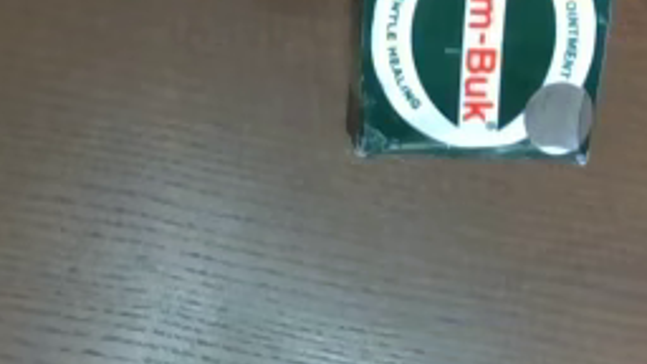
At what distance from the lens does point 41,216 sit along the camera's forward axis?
242 mm

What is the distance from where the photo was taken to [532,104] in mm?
209

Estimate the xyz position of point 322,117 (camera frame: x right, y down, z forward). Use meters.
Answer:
(-0.001, -0.018, 0.235)

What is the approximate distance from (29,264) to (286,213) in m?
0.080

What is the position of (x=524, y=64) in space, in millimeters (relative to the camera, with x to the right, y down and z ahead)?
(50, -29, 208)

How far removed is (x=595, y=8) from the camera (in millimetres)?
205

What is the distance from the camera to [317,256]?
0.243m

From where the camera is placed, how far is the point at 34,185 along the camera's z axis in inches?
9.45

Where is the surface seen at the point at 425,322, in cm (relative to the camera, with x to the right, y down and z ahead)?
(3.1, 4.3, 24.6)

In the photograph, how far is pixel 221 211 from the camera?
0.241m

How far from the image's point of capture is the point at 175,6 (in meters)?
0.230

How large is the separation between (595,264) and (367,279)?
6.7cm

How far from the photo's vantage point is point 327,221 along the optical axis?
24.1cm

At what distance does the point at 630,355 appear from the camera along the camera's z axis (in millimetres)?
247

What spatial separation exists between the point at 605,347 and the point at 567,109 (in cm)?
8.2

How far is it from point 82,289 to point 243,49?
8.7 centimetres
